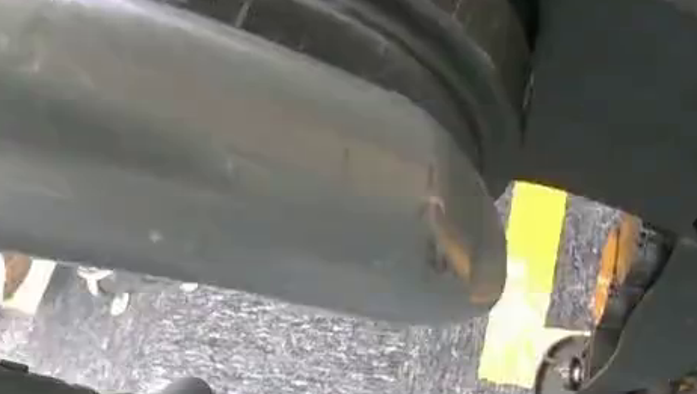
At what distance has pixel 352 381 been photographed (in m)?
0.812

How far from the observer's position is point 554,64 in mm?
169

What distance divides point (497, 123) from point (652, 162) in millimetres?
92

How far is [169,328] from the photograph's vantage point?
109.4 centimetres

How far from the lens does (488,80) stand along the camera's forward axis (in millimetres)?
124

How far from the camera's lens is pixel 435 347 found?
2.500 ft

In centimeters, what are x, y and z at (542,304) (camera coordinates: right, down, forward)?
(20.6, 11.6, 71.6)

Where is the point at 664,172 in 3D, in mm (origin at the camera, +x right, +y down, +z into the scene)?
(94, -7, 207)

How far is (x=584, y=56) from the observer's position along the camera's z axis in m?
0.165

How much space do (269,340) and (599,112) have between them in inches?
31.84

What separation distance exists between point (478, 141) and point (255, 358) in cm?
85.4

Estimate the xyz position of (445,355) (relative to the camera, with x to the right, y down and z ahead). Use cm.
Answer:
(11.0, 18.2, 74.9)

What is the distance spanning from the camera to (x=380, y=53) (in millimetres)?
117

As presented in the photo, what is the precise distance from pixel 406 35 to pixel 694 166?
0.125 m

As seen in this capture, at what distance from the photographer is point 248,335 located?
3.177 ft

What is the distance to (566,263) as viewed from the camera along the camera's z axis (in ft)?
2.364

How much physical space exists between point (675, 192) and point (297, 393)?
712mm
